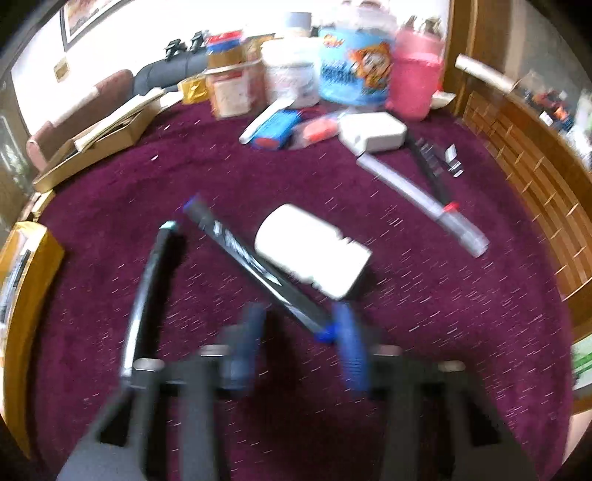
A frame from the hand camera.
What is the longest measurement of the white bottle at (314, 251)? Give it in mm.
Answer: 63 mm
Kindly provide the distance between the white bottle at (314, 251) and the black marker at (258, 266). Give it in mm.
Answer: 34 mm
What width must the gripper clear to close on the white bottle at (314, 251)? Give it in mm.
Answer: 37 mm
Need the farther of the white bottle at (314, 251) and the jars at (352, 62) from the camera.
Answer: the jars
